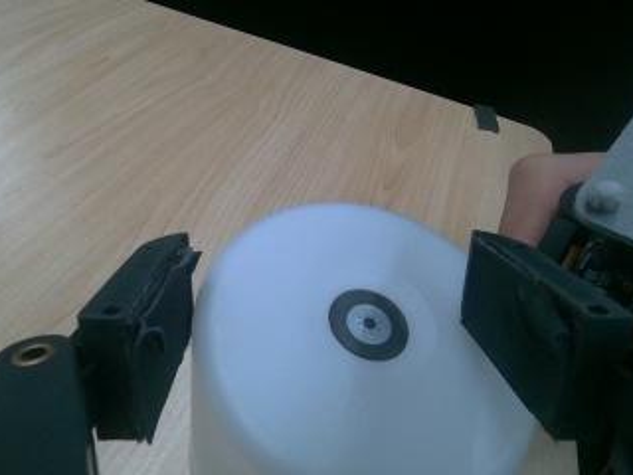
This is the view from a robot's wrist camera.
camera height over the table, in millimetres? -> 205 mm
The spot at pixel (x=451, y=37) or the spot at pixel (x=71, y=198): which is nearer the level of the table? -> The spot at pixel (x=71, y=198)
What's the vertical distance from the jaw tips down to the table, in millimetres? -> 118 mm
